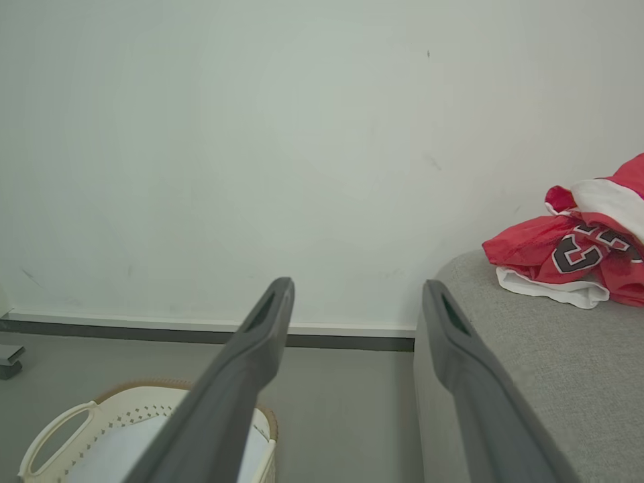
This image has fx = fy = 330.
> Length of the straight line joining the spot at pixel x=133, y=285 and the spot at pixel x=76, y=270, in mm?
Roughly 136 mm
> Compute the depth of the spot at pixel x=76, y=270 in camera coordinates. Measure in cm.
Roughly 78.7 cm
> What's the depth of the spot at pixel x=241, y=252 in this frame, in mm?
Roughly 697 mm
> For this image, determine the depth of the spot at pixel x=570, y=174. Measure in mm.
Roughly 519 mm
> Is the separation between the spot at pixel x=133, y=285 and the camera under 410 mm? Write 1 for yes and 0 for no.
0
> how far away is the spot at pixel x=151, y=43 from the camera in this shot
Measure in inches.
Roughly 22.0 in
